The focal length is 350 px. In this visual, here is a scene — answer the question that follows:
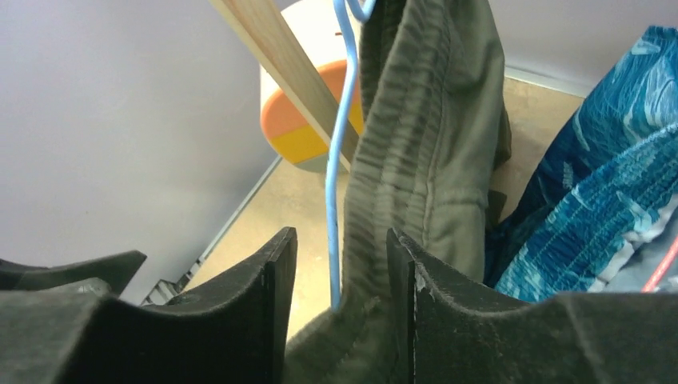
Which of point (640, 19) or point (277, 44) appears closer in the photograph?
point (277, 44)

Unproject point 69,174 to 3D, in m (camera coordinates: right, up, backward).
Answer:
(-0.424, 0.035, -0.527)

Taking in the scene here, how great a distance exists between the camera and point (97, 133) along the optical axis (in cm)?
53.0

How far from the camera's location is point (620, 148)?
0.265 meters

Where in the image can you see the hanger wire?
(333,160)

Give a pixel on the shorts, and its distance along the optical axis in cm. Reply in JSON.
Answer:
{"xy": [432, 145], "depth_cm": 20.6}

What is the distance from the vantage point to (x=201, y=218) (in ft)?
2.418

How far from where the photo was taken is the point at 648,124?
245 mm

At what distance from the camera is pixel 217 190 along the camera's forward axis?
73.3 centimetres

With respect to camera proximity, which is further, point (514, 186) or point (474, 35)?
point (514, 186)

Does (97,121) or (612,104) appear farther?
(97,121)

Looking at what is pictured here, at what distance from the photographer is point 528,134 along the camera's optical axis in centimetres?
57.5

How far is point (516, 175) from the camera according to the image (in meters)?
0.553

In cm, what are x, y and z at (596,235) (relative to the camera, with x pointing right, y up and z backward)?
(17.0, -2.6, -23.2)

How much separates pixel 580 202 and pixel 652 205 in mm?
38

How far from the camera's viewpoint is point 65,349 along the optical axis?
32 mm

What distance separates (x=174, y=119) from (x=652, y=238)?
650mm

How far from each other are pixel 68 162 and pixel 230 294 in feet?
1.954

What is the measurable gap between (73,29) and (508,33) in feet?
2.143
